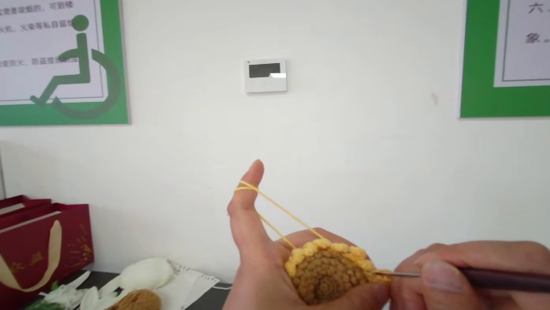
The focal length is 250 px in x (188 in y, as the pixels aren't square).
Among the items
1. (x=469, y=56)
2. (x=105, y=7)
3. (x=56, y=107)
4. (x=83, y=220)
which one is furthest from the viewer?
(x=83, y=220)

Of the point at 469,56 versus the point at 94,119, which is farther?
the point at 94,119

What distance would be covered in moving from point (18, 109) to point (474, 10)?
1010mm

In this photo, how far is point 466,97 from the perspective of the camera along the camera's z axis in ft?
1.493

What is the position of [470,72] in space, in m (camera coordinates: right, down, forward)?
(0.347, -0.195, 0.444)

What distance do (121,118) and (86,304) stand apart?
49.6 centimetres

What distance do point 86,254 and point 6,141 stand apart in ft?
1.452

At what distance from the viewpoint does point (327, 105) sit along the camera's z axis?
0.490 metres

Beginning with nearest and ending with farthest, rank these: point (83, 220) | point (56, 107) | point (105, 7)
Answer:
point (105, 7) < point (56, 107) < point (83, 220)

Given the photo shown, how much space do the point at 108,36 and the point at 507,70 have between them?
2.564ft

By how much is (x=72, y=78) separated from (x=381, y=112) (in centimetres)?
68.1

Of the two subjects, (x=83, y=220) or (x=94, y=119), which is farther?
(x=83, y=220)

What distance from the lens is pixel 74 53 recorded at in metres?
0.520

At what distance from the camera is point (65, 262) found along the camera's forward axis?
59.5cm

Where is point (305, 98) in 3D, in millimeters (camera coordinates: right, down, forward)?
(60, -150, 493)

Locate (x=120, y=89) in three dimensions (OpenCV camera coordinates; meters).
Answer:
(-0.348, -0.196, 0.533)

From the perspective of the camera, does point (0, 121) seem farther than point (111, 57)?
Yes

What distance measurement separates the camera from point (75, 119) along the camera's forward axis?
0.573 meters

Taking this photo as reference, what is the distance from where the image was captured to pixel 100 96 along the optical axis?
0.538 meters

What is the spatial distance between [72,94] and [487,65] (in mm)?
848

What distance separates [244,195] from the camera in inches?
6.86

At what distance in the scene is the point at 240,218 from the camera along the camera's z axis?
0.165 m

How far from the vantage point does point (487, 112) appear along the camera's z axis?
1.497ft
